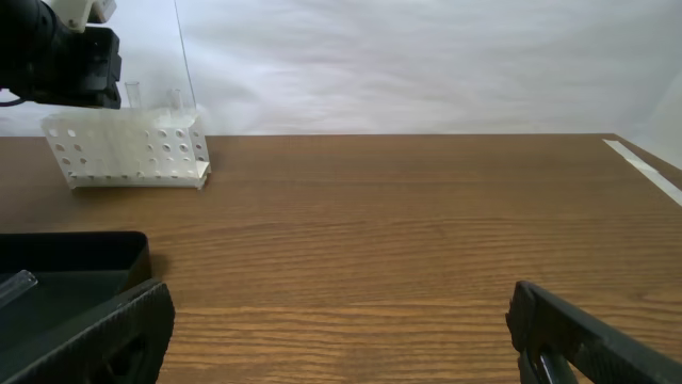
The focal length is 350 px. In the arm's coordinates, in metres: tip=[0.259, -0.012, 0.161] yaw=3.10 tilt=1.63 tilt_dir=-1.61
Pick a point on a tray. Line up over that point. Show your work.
Tray: pixel (74, 266)
Going straight down, the gripper lands: below the image
Gap right in the image ≈ -0.267 m
Gap up in the image ≈ 0.163 m
Image right, in the arm's axes = (cos(yaw), sin(yaw)) = (cos(3.10), sin(3.10)) = (-0.999, 0.042)
Image up, in the arm's axes = (-sin(yaw), cos(yaw)) = (-0.042, -0.999)
Move = gap right × image right + gap up × image up = -0.267 × (-0.999, 0.042) + 0.163 × (-0.042, -0.999) = (0.260, -0.174) m
Target = tip + move = (0.259, -0.012) + (0.260, -0.174) = (0.519, -0.186) m
Length of the move = √(0.260² + (-0.174)²) = 0.313 m
Lined up before moving (within 0.02 m)? 0.313 ≥ 0.02, so no
